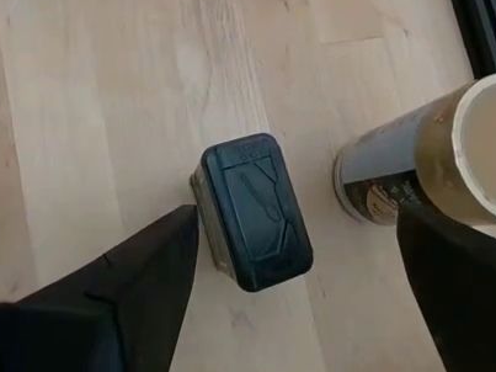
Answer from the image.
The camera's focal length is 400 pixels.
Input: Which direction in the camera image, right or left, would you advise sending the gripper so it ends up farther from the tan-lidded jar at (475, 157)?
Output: left
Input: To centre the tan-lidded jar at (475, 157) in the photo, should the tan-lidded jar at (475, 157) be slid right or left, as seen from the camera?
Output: left
